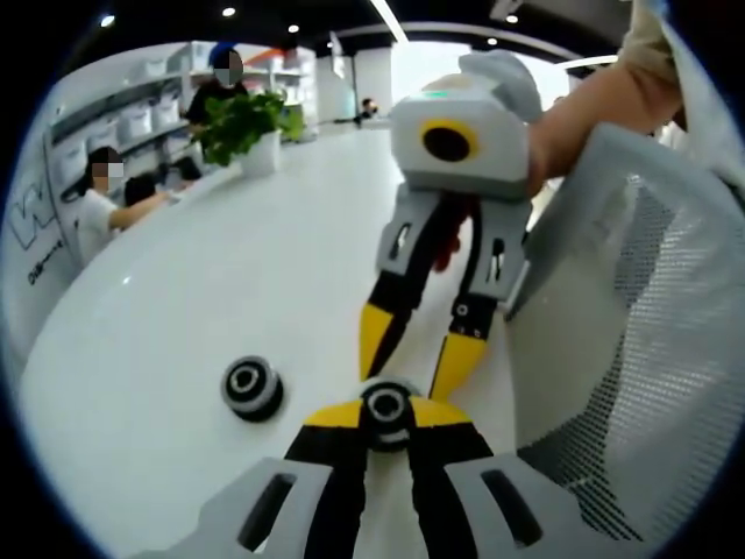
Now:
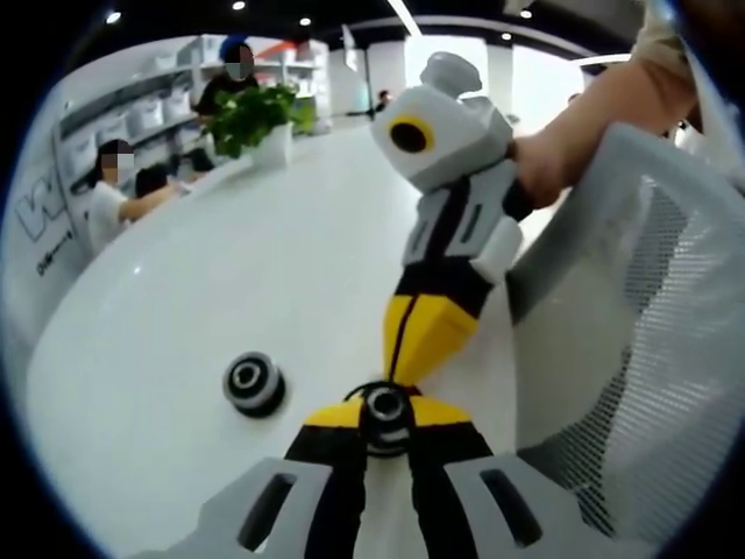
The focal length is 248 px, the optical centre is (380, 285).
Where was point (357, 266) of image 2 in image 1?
[350, 270]
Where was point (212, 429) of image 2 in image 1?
[210, 434]
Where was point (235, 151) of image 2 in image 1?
[225, 159]
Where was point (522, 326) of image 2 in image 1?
[513, 324]
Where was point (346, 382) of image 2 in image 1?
[345, 383]
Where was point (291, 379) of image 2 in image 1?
[290, 382]
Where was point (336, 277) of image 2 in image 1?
[329, 281]
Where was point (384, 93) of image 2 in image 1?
[368, 101]
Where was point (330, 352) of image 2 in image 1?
[326, 354]
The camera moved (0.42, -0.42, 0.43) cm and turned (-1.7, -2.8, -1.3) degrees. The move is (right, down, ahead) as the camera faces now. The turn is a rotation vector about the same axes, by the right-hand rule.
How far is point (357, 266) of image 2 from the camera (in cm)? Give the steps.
Same point in image 1: (350, 270)
Lens distortion: small
With the camera's turn undone = (350, 270) rotated by (1.7, 2.8, 1.3) degrees = (363, 262)
Disparity in x = 363 - 357 = 6 px, too small to triangulate
Estimated depth ~ 24.4 cm
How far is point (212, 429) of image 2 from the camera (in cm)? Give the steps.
Same point in image 1: (210, 434)
Lens distortion: too large to triangulate
Estimated depth ~ 12.1 cm
